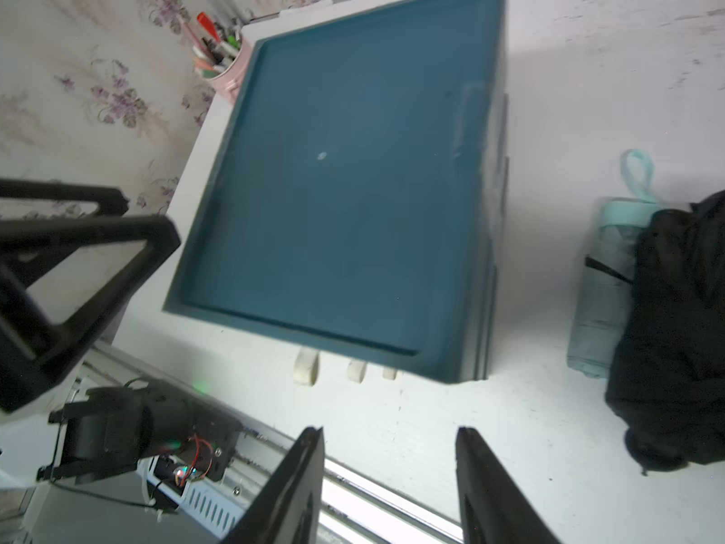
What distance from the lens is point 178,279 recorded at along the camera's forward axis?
205mm

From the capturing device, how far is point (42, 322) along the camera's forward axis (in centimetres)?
13.0

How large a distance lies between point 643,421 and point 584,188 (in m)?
0.22

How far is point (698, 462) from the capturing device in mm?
179

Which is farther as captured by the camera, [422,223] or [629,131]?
[629,131]

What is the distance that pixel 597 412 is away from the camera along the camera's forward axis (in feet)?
0.85

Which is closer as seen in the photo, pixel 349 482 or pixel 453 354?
pixel 453 354

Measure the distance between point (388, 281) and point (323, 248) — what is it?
0.137ft

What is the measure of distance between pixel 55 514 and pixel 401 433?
0.59 meters

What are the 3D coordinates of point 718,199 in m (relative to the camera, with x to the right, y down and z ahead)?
(0.263, -0.050, 0.206)

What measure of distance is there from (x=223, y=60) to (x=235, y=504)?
1.875 feet

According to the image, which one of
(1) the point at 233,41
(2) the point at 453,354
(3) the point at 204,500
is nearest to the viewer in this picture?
(2) the point at 453,354

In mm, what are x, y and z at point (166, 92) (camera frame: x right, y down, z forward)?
(-402, -345, 657)

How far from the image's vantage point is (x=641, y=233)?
0.24m

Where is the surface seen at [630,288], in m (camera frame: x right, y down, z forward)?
(0.233, 0.013, 0.249)

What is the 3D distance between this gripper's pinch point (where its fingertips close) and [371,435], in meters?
0.27

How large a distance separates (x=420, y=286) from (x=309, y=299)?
0.06m

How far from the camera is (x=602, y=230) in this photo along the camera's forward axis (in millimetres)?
279

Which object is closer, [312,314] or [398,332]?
[398,332]

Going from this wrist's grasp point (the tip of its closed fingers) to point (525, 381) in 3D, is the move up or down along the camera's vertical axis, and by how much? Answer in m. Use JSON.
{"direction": "down", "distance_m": 0.051}

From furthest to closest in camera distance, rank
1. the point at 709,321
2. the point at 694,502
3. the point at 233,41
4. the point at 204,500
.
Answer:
the point at 233,41
the point at 204,500
the point at 694,502
the point at 709,321

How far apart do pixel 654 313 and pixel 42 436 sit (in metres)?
0.54

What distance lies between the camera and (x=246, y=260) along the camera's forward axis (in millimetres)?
184

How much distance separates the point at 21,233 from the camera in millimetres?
123

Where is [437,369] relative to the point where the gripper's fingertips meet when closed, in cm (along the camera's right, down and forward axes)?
(2.3, -1.4, 2.5)

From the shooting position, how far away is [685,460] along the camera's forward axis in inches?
7.16

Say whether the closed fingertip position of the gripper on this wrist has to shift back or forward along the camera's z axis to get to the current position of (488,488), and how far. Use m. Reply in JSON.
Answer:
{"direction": "back", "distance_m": 0.028}
